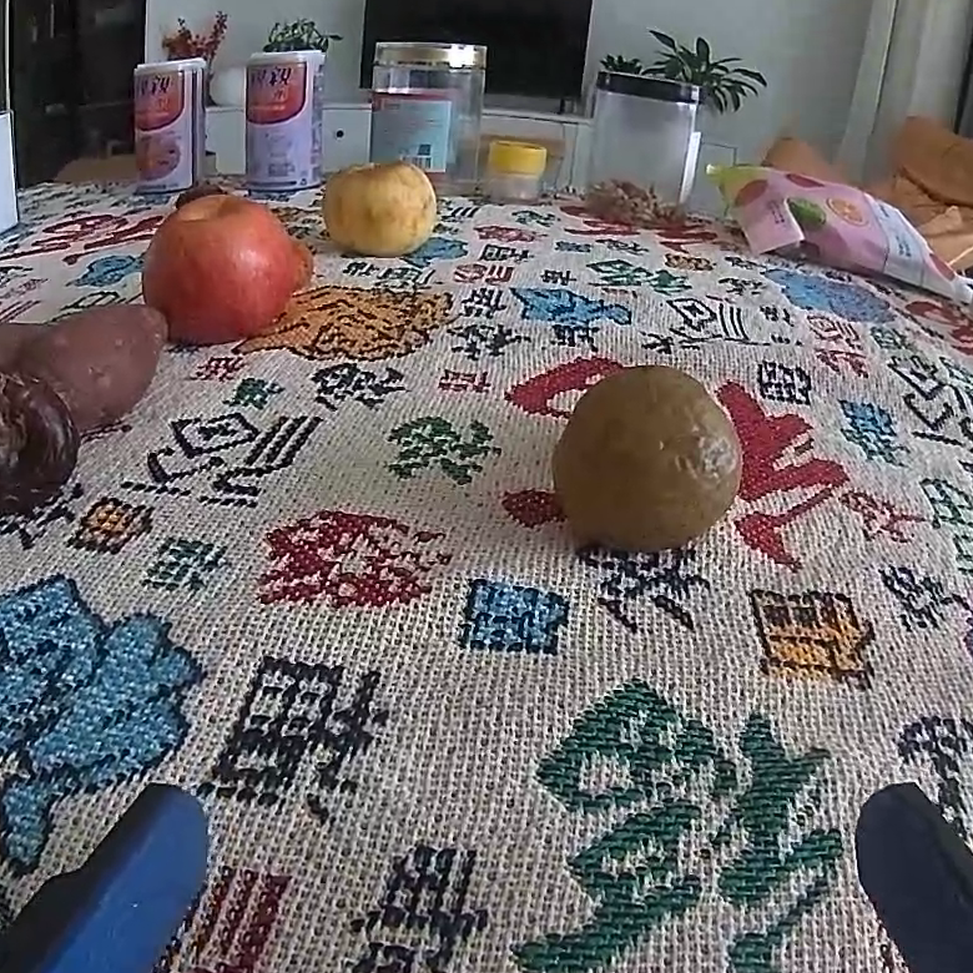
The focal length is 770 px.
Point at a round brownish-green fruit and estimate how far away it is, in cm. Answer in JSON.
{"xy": [650, 460], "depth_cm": 18.3}
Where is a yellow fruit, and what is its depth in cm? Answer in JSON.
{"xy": [373, 207], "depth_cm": 37.7}
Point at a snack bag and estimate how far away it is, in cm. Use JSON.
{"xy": [789, 212], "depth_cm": 48.2}
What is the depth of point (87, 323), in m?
0.215
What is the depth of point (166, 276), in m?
0.265
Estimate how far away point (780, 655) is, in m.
0.178
